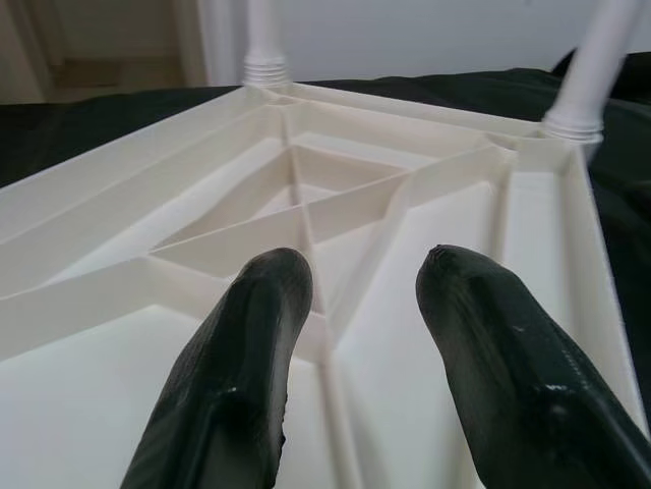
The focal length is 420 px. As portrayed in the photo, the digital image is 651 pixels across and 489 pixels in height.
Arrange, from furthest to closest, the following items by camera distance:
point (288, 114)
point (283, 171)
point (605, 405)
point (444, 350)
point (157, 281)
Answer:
point (288, 114), point (283, 171), point (157, 281), point (444, 350), point (605, 405)

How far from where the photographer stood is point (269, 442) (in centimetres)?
6.2

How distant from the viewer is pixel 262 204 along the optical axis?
0.28 metres

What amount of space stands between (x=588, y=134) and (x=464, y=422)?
0.31 metres

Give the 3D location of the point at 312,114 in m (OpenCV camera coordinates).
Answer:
(-0.017, -0.119, 0.375)

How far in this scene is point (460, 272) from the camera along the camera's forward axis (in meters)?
0.08

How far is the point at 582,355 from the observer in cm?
6.2

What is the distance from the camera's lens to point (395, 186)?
254mm

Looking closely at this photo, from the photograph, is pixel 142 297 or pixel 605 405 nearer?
pixel 605 405

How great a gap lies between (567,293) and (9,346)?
0.25 metres

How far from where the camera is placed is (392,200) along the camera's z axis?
25.4 cm

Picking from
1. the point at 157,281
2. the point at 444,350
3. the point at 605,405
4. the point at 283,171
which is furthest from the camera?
the point at 283,171

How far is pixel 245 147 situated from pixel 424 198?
0.530 feet

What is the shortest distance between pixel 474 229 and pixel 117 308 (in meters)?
0.20

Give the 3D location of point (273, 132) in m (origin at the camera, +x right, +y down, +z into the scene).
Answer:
(-0.053, -0.103, 0.378)

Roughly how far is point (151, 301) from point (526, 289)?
167 mm

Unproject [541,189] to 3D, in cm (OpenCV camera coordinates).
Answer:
(14.7, -3.9, 28.8)

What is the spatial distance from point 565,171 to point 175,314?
286 mm

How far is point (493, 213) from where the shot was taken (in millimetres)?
272

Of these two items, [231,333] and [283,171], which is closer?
[231,333]

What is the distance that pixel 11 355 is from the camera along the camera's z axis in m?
0.17

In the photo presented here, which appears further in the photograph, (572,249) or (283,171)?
(283,171)

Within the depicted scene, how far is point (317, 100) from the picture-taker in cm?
39.4
